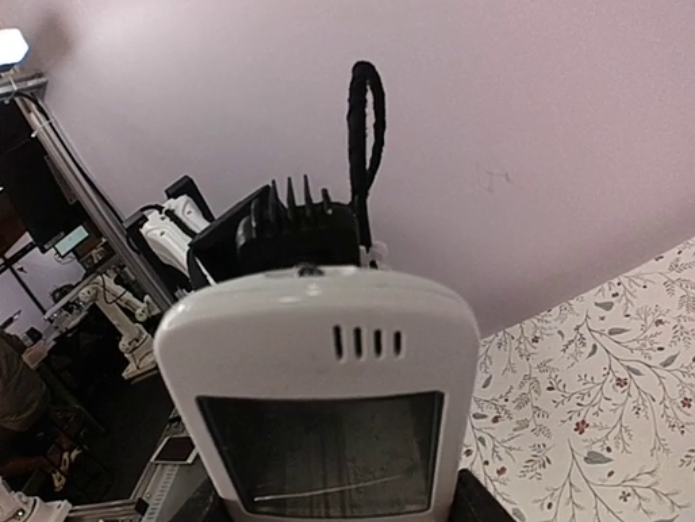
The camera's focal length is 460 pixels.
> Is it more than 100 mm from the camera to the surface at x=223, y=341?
Nope.
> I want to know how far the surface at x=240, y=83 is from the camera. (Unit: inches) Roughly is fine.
About 24 in.
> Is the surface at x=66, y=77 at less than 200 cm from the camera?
Yep.
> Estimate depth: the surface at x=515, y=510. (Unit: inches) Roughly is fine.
About 17 in.
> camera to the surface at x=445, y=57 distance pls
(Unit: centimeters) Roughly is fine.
About 57 cm.
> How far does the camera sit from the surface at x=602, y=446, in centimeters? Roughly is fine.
About 42 cm.
